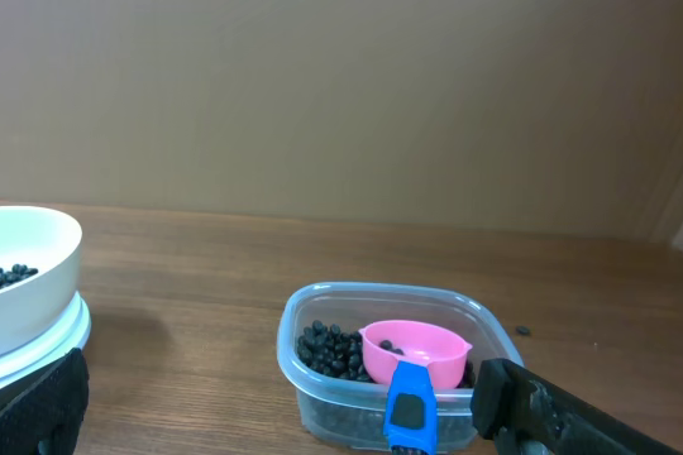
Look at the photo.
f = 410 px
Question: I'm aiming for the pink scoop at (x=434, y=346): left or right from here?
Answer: Going by the photo, right.

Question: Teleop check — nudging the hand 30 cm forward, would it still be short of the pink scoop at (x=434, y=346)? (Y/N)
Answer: N

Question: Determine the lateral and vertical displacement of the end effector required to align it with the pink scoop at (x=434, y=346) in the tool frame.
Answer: You'd move 11.3 cm right and 14.7 cm down.

